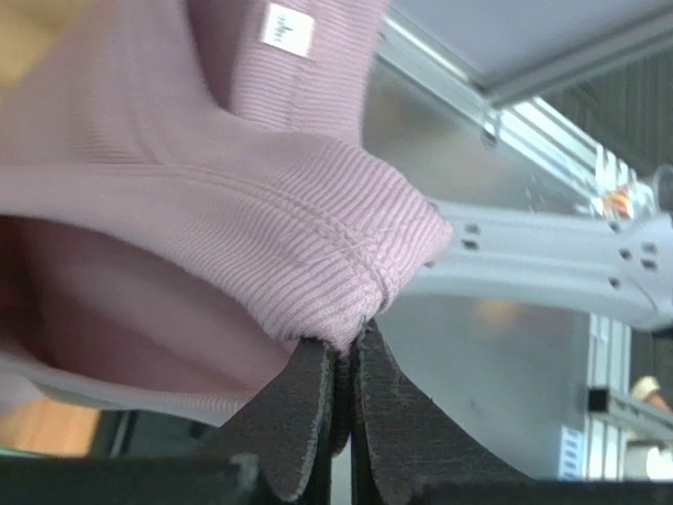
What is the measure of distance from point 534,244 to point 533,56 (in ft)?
1.248

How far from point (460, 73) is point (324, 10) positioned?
0.583 metres

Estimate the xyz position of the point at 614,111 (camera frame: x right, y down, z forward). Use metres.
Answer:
(1.013, -0.514, 2.570)

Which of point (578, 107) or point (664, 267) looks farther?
point (578, 107)

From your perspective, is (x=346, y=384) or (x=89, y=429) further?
(x=89, y=429)

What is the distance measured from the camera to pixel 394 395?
0.328 ft

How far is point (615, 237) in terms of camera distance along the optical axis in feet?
1.338

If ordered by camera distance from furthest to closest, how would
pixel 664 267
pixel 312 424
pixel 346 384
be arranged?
pixel 664 267 > pixel 346 384 > pixel 312 424

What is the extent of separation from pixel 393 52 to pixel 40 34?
343 mm

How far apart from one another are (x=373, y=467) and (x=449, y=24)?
0.689 m

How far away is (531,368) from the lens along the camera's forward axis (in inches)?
29.58

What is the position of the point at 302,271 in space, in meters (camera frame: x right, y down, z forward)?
(-0.006, 0.003, 0.132)

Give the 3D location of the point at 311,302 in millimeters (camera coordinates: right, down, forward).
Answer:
(-4, 9, 128)

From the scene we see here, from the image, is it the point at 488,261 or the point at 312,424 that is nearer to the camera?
the point at 312,424

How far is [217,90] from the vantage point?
194mm

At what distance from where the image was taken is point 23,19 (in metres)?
0.469

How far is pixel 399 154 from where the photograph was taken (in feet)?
2.249

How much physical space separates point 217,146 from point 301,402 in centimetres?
9.3

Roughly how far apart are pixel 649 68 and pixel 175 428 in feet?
9.244

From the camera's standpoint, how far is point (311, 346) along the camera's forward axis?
12.3cm

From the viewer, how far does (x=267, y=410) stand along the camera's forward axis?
9.4cm

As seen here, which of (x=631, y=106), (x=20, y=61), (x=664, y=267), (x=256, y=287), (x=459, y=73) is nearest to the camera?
(x=256, y=287)

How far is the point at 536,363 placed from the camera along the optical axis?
2.479 ft
